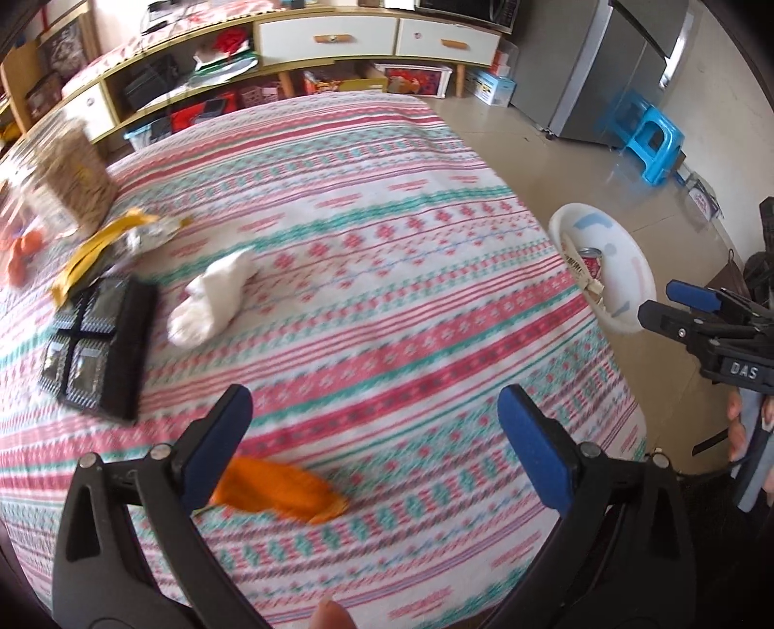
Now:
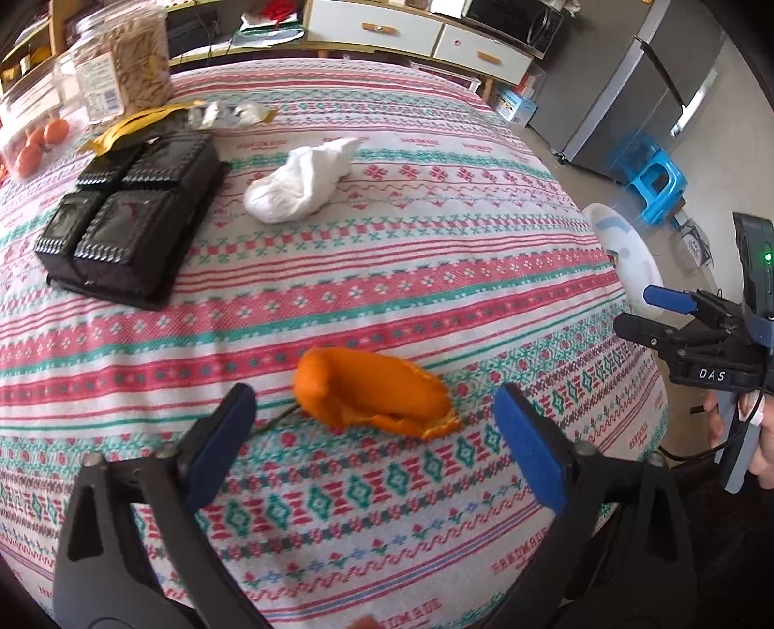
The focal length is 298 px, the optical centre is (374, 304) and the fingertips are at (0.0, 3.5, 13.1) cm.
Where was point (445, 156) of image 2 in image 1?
[364, 213]
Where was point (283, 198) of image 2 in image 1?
[192, 331]
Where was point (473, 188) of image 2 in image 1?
[393, 248]
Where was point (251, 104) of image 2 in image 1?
[168, 216]
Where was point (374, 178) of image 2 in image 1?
[282, 269]
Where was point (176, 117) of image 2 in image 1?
[108, 250]
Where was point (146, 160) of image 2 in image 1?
[92, 308]
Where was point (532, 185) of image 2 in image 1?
[473, 216]
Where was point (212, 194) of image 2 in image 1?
[151, 319]
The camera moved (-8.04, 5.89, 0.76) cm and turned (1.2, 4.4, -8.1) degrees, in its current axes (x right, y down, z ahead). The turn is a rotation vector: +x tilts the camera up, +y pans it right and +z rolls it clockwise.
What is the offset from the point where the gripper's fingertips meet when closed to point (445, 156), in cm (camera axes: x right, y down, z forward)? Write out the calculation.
Match in image 1: (364, 213)
Lens distortion: too large to triangulate
Depth ~ 23.8 cm
Right of the camera ~ 6.4 cm
Down from the camera ~ -13.3 cm
Offset = (right, down, depth) - fingertips = (6.4, -13.3, 23.8) - (0.0, 3.5, 13.1) = (6.4, -16.8, 10.7) cm
Is that point where the fingertips would close? no
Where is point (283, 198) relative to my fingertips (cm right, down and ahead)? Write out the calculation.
Match in image 1: (192, 331)
Lens distortion: too large to triangulate
Depth ~ 14.5 cm
Right of the camera ~ -4.8 cm
Down from the camera ~ -5.6 cm
Offset = (right, down, depth) - fingertips = (-4.8, -5.6, 14.5) - (0.0, 3.5, 13.1) = (-4.8, -9.1, 1.4) cm
Is that point where the fingertips would close? no
